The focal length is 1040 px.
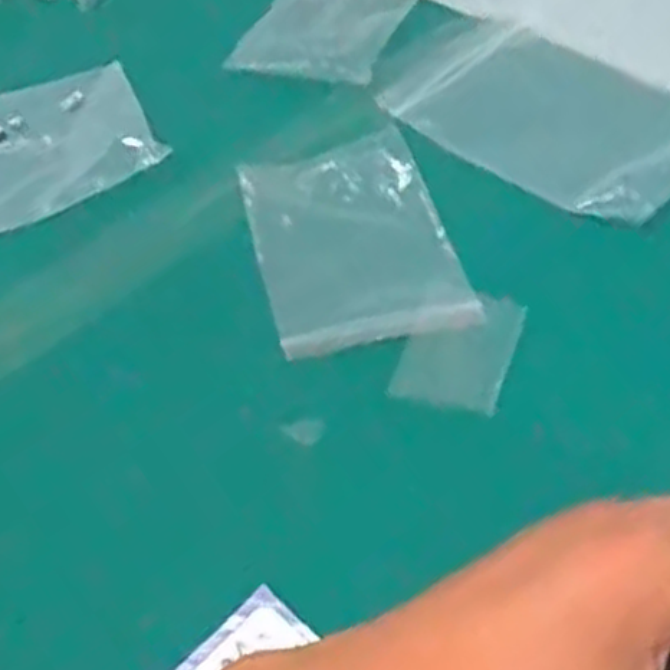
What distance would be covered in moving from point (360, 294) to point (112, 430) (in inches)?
4.85

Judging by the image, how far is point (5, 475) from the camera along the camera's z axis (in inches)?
16.95

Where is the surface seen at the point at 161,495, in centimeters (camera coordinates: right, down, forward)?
(-7.0, 6.4, 42.5)

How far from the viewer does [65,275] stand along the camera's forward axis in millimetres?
489

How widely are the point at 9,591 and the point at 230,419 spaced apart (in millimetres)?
107

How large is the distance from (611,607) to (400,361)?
6.62 inches

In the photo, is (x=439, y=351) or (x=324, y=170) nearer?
(x=439, y=351)

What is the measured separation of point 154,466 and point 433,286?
144 mm

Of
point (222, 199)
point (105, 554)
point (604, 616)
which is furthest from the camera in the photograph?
point (222, 199)

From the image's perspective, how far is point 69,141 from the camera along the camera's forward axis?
0.552 metres

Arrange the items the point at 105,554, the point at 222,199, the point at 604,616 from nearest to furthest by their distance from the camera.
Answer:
the point at 604,616 → the point at 105,554 → the point at 222,199

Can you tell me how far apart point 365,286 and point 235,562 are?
13.4 centimetres

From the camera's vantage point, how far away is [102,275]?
0.486 meters

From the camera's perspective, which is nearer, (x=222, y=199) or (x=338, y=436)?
(x=338, y=436)

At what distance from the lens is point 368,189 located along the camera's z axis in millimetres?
517

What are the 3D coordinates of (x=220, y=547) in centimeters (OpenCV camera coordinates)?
(-4.6, 8.4, 42.5)

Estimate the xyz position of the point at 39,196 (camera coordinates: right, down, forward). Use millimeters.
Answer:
(-151, -71, 529)

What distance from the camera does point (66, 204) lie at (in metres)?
0.523

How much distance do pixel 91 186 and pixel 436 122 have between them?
0.185m

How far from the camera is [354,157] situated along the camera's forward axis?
0.532m

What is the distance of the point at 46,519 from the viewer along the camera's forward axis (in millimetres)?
424

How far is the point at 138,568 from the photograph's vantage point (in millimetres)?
419

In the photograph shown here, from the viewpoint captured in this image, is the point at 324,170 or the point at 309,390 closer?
the point at 309,390
